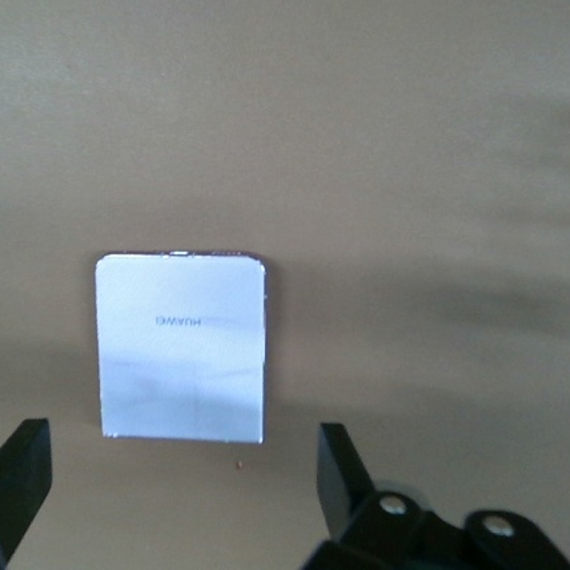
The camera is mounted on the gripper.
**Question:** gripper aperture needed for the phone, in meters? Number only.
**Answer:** 0.074

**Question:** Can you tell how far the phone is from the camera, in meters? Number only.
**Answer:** 0.227

